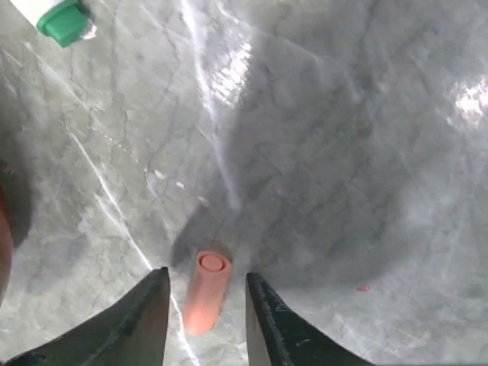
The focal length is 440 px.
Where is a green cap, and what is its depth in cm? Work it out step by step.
Location: (63, 24)
Endpoints: (46, 34), (82, 13)
Size in pixels = √((82 - 46)² + (34 - 13)²) = 42 px
Real size ≈ 1.1 cm
Depth = focal length · real size / size in pixels = 440 · 1.1 / 42 = 11.5 cm
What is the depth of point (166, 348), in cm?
18.7
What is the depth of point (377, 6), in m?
0.096
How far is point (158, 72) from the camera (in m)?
0.120
